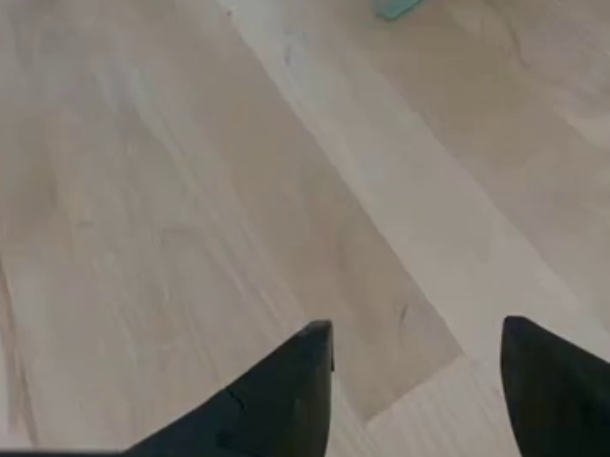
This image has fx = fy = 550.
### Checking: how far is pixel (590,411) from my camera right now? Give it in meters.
Roughly 0.067 m.

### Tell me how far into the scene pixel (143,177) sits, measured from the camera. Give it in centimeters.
Roughly 31.7 cm.

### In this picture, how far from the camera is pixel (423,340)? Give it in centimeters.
Roughly 21.4 cm from the viewpoint.

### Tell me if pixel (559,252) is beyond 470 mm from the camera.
No.

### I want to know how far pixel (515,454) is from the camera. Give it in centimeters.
18.3 cm or so.

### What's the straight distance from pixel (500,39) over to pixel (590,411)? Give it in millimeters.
That's roughly 235 mm.

